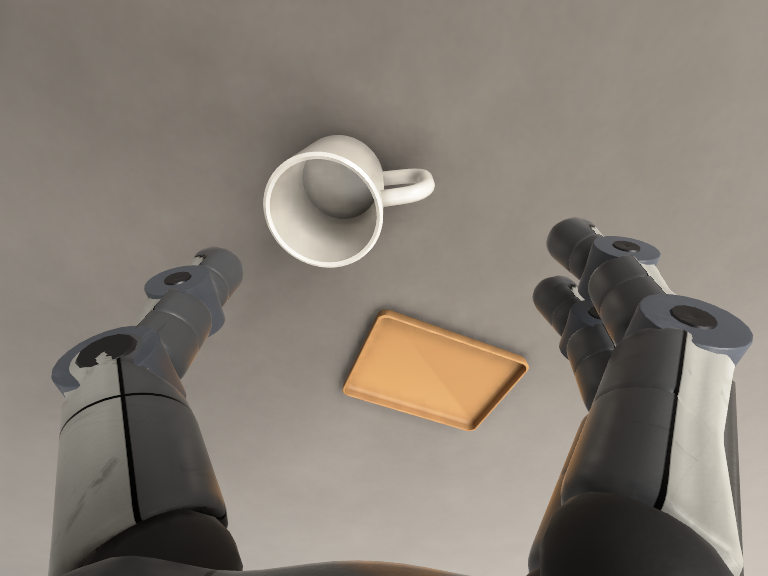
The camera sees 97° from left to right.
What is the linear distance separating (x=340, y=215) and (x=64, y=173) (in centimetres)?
24.0

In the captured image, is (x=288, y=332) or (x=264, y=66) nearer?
(x=264, y=66)

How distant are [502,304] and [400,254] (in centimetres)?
12.0

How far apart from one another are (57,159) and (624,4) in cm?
44.4

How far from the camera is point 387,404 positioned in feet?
1.375

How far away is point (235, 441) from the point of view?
19.31 inches

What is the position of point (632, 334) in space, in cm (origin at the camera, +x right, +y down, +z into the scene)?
(4.9, 0.9, 6.7)

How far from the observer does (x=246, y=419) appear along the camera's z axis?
0.463 meters

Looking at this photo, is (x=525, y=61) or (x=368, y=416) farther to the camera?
(x=368, y=416)

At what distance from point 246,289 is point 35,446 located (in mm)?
479

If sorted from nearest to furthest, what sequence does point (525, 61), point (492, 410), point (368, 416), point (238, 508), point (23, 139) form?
point (525, 61), point (23, 139), point (492, 410), point (368, 416), point (238, 508)

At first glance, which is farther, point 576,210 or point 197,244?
point 197,244

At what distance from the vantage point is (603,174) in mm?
280

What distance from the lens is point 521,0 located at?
0.735 ft

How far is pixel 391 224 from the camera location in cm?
30.9

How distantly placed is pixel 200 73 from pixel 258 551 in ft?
2.682

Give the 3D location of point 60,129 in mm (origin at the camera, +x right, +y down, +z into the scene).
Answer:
(-261, -128, 276)

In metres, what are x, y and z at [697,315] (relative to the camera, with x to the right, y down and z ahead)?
(0.061, 0.005, 0.066)

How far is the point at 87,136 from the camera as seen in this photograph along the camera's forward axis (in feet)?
0.911

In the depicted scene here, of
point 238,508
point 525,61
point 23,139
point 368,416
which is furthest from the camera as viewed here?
point 238,508

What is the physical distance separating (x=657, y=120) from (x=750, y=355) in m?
0.304

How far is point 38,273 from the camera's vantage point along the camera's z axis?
0.350m

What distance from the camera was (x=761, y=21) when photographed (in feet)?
0.739
